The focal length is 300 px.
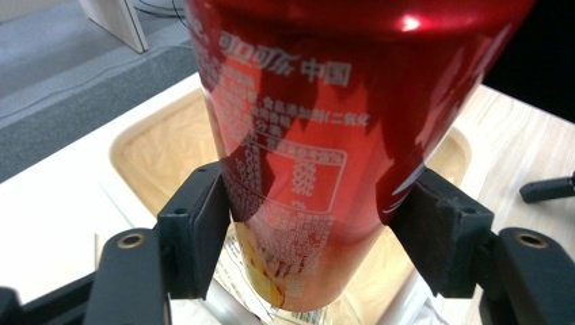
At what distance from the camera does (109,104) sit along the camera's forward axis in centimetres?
127.9

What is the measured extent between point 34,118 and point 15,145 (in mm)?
147

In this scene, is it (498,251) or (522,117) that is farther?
(522,117)

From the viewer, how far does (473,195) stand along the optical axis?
13.4 cm

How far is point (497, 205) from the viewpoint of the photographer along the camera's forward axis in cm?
30.4

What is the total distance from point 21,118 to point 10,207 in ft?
4.17

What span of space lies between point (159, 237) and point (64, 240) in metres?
0.27

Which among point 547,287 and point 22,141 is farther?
point 22,141

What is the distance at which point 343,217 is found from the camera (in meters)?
0.07

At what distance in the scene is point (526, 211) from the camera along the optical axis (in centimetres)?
30.0

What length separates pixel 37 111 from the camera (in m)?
1.24

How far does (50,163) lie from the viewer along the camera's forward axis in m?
0.31

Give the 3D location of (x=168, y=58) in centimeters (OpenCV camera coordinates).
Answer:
(-60.5, -53.0, 149.2)

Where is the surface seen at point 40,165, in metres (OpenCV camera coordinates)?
(-0.264, 0.003, 0.312)

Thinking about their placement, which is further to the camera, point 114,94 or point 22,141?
point 114,94

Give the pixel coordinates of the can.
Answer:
(319, 136)

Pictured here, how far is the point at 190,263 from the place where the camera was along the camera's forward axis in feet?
0.23

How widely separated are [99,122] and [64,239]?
3.738ft
